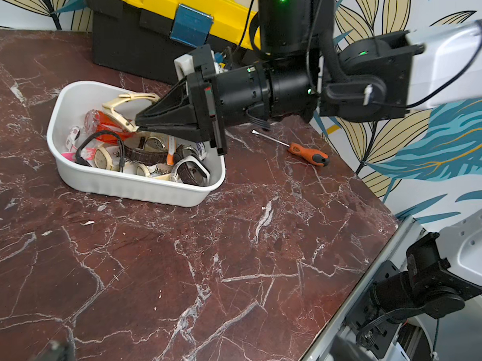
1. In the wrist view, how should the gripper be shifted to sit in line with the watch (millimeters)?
left by 99, up by 40
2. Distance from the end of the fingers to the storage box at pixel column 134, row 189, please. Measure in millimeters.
300
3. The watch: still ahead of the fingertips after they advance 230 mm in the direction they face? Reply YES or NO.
YES
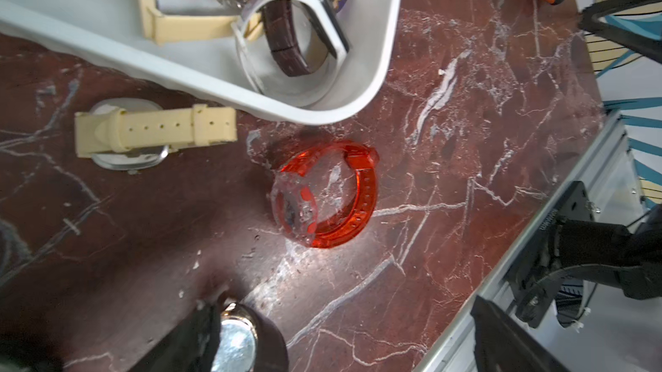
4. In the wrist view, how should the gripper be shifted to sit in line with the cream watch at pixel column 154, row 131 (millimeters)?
left by 83, up by 39
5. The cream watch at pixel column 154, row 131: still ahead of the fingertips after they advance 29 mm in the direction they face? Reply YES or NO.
YES
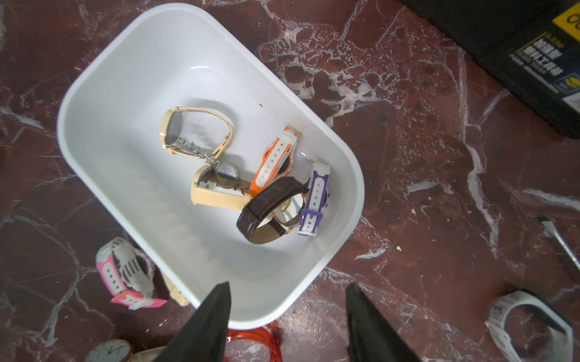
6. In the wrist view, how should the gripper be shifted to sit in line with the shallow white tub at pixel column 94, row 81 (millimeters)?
left by 168, up by 79
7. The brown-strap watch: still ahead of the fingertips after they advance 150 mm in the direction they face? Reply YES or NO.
NO
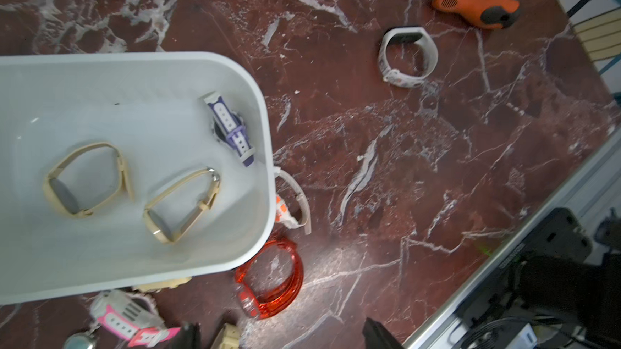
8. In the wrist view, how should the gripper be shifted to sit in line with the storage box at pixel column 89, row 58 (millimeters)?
left by 146, up by 95
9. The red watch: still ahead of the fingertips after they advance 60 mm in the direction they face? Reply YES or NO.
YES
